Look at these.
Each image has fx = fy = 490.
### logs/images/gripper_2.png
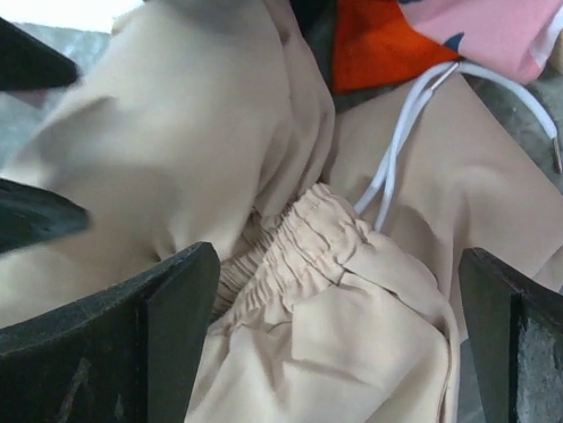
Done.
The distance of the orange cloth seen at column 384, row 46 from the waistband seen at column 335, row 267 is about 0.141 metres.
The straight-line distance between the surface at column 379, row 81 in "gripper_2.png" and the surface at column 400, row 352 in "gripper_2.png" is 0.161 metres.
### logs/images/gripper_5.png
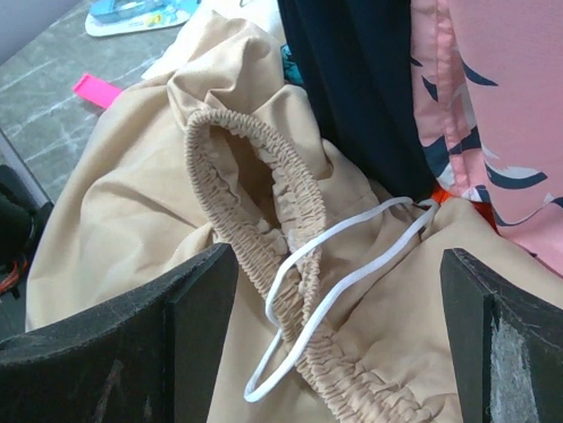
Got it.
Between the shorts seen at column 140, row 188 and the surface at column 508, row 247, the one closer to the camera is the surface at column 508, row 247.
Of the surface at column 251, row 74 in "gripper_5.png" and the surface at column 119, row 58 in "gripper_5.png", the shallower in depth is the surface at column 251, row 74 in "gripper_5.png".
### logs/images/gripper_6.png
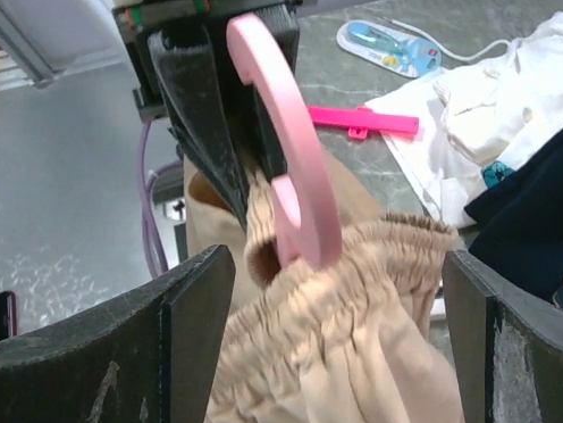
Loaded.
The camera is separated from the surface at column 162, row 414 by 0.103 metres.
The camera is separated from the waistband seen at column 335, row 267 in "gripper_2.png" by 0.213 metres.
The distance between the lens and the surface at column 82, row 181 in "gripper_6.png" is 0.701 metres.
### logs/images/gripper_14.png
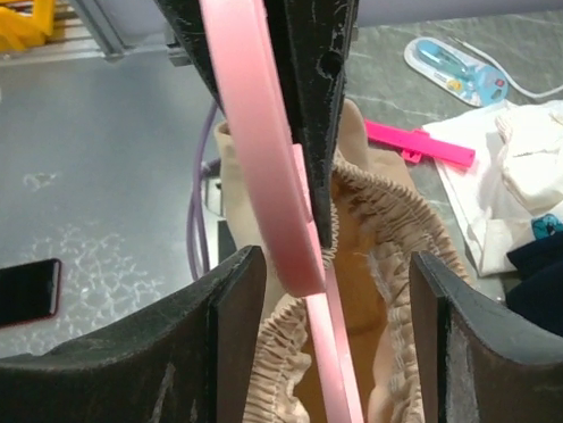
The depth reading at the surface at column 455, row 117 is 0.665 metres.
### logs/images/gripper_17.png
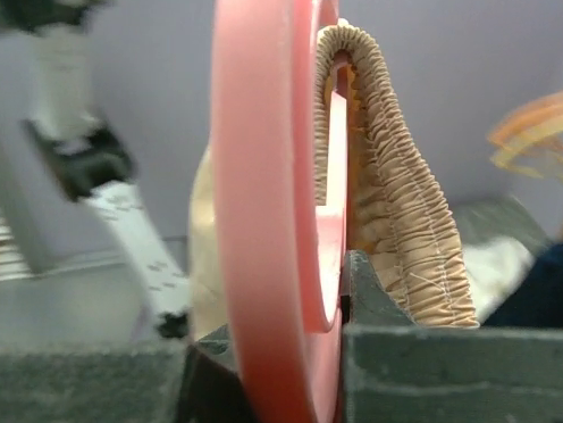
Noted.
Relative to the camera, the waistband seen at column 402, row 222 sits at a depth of 0.206 metres.
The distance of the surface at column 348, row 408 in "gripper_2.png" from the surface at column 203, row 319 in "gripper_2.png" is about 0.089 metres.
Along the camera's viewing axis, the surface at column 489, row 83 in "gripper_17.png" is 0.909 metres out.
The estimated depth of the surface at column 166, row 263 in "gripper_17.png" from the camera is 0.690 metres.
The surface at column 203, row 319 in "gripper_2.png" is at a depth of 0.142 metres.
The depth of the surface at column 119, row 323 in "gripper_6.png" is 0.090 metres.
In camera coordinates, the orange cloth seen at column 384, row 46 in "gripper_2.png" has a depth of 0.277 metres.
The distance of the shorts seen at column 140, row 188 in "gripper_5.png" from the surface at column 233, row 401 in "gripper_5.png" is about 0.216 metres.
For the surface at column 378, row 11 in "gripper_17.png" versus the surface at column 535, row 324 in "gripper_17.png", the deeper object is the surface at column 378, row 11 in "gripper_17.png".
